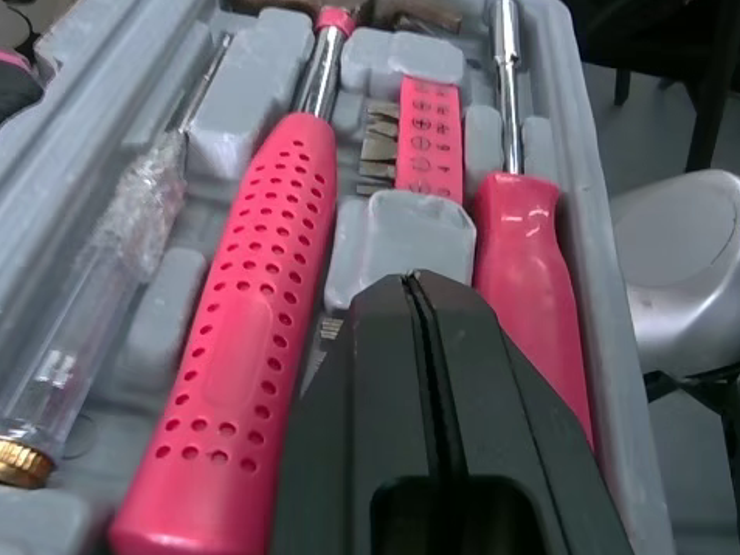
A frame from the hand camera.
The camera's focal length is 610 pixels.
Distance of the spot at [627, 420] from the lens? (in cm)
Close to 10.7 centimetres.
Checking: how far is the spot at [664, 513] from my camera right now? (in cm)
Roughly 9.9 centimetres.
Length of the straight line joining the spot at [151, 20] and the spot at [185, 227]? (in cm)
Straight line: 6.6 centimetres.
